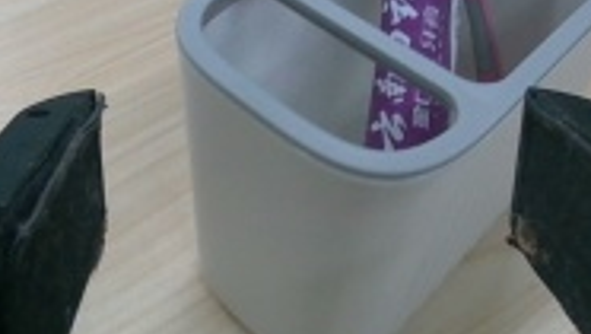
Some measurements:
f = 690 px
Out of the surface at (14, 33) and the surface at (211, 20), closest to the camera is the surface at (211, 20).
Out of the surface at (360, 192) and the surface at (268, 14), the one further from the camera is the surface at (268, 14).
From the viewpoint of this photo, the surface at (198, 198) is 20 cm away.
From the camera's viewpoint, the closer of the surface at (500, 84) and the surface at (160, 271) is the surface at (500, 84).
